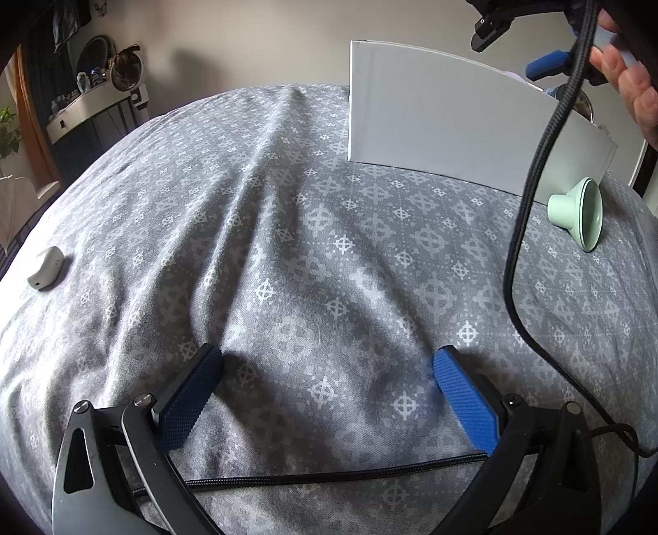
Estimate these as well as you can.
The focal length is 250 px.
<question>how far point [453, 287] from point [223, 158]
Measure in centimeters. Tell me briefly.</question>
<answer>Looks like 22.5 cm.</answer>
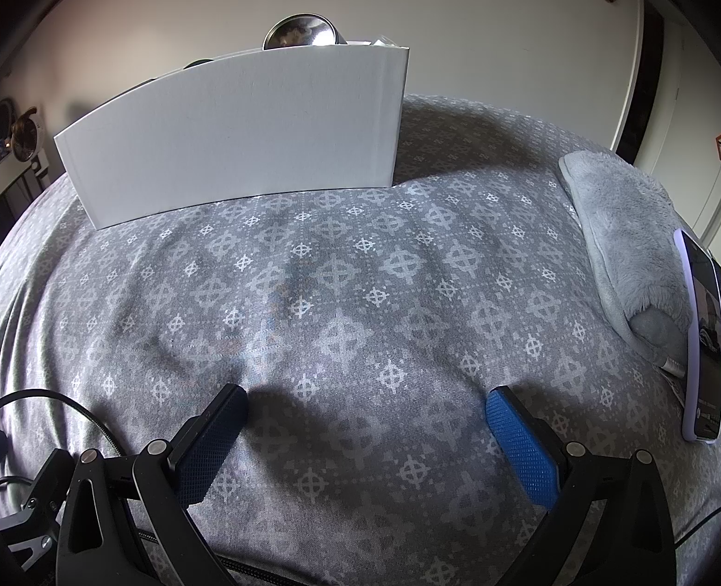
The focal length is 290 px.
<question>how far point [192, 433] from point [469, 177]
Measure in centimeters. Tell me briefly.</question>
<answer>Looks like 25.0 cm.</answer>
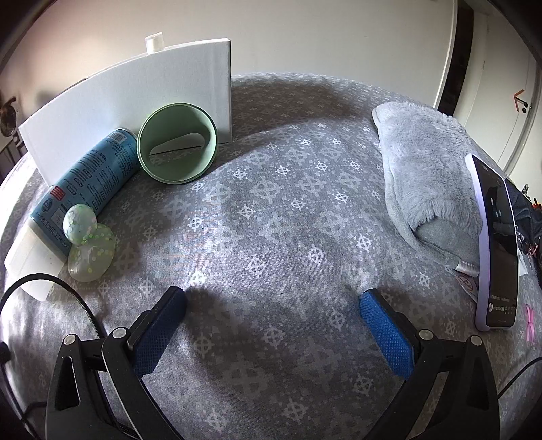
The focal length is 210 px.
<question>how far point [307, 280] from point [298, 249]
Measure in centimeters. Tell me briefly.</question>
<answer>Looks like 2.3 cm.</answer>
